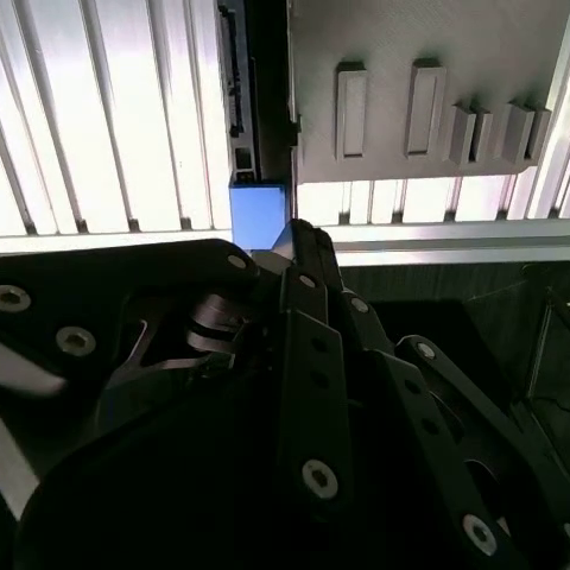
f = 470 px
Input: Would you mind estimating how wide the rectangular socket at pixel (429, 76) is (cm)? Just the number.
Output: 2.0
